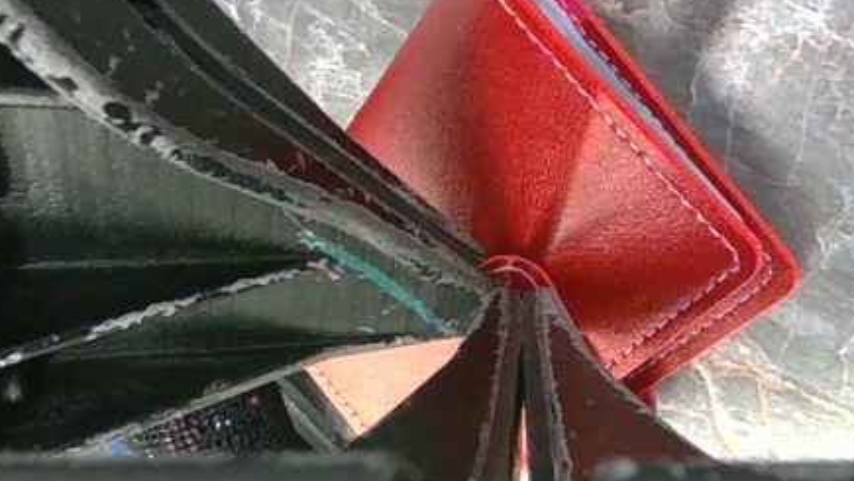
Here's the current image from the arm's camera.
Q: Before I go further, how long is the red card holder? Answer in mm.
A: 78 mm
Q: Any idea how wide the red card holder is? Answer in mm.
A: 40 mm
